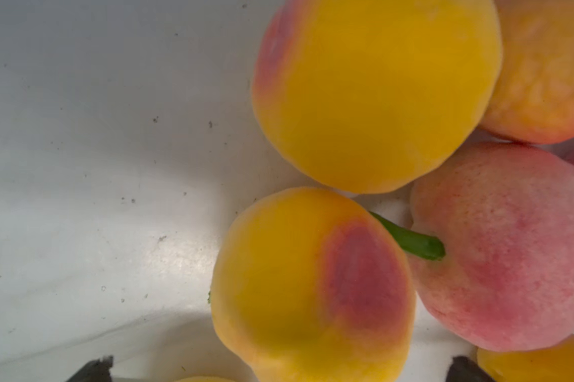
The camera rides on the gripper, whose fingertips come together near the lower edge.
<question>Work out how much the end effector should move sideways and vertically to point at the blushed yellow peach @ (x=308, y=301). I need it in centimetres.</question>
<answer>right by 1.2 cm, up by 0.9 cm</answer>
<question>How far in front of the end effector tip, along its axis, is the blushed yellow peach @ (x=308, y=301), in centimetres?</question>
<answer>1.6 cm</answer>
